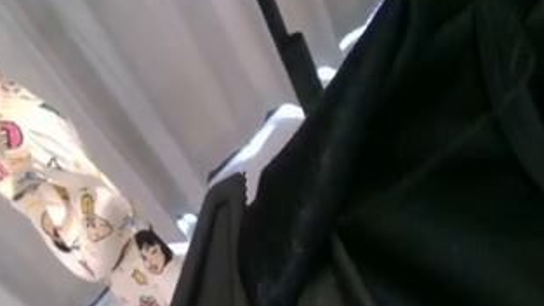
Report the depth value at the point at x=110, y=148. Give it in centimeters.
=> 143.5 centimeters.
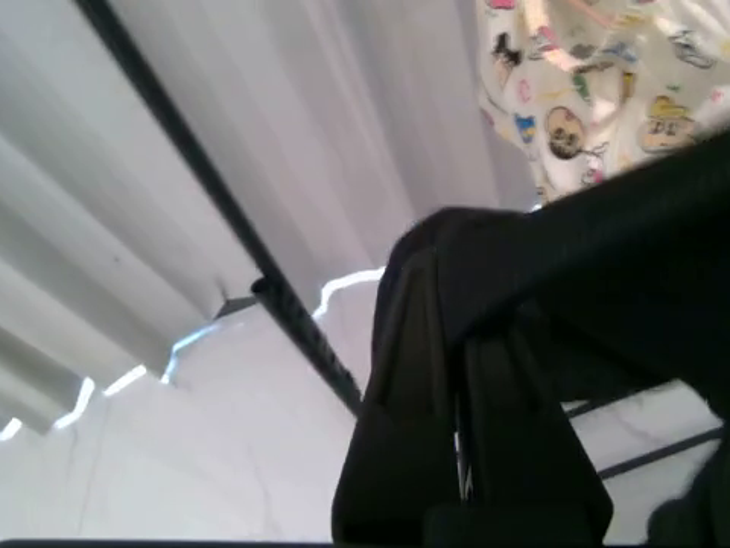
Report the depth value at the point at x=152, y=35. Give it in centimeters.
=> 100.2 centimeters.
